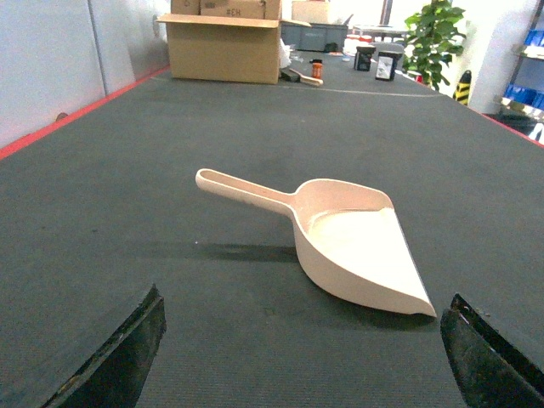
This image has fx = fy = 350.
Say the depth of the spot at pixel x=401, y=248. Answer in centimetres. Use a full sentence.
The camera is separated from the spot at pixel x=401, y=248 by 46.6 cm.
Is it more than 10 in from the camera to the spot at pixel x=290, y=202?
Yep
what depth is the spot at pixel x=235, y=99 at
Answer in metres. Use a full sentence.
From where the picture was taken, the spot at pixel x=235, y=99 is about 1.208 m away.
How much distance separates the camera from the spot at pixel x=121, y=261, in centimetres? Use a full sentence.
The camera sees the spot at pixel x=121, y=261 at a depth of 42.5 cm.
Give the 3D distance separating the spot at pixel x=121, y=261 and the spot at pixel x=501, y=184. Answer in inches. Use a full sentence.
The 3D distance between the spot at pixel x=121, y=261 and the spot at pixel x=501, y=184 comes to 28.1 in.
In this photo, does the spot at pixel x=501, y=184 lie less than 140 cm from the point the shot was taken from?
Yep
